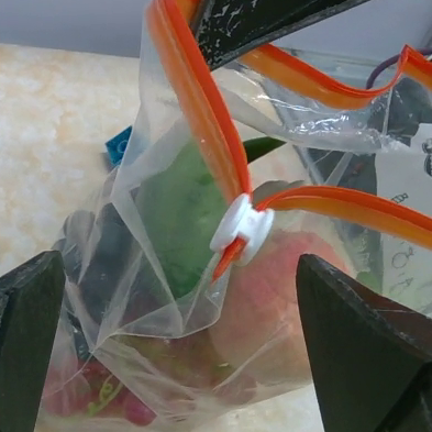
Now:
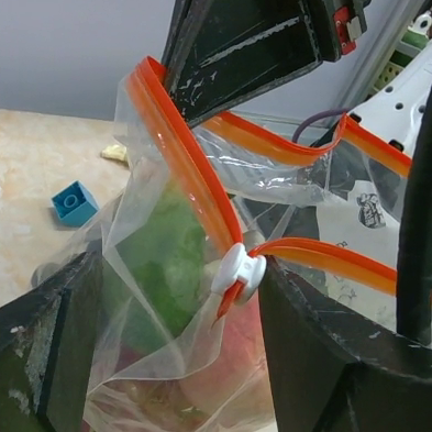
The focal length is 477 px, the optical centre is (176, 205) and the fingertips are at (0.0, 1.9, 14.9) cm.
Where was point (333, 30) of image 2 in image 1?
out of view
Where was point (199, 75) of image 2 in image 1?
[237, 1]
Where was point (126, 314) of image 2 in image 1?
[138, 266]
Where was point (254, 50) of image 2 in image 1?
out of view
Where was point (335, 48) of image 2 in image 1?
out of view
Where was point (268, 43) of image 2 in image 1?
out of view
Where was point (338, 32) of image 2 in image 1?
out of view
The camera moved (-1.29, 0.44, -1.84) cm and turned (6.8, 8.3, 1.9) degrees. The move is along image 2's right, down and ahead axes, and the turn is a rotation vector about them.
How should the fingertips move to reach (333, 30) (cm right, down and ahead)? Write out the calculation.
Same point in image 1: out of view, so can't triangulate
Estimated depth ~ 20.0 cm
Right of the camera = (x - centre x) * depth / focal length = (333 - 176) * 20.0 / 477 = 6.6 cm
Down from the camera = (y - centre y) * depth / focal length = (30 - 205) * 20.0 / 477 = -7.3 cm
Offset = (right, down, depth) - fingertips = (6.6, -7.3, 20.0) - (0.0, 1.9, 14.9) = (6.6, -9.2, 5.1) cm
Would the fingertips close on that exact spot? no
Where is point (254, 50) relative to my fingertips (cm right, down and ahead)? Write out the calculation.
Same point in image 1: out of view, so can't triangulate
Estimated depth ~ 21.3 cm
Right of the camera = (x - centre x) * depth / focal length = (254 - 176) * 21.3 / 477 = 3.5 cm
Down from the camera = (y - centre y) * depth / focal length = (50 - 205) * 21.3 / 477 = -6.9 cm
Offset = (right, down, depth) - fingertips = (3.5, -6.9, 21.3) - (0.0, 1.9, 14.9) = (3.5, -8.8, 6.4) cm
Would the fingertips close on that exact spot? no
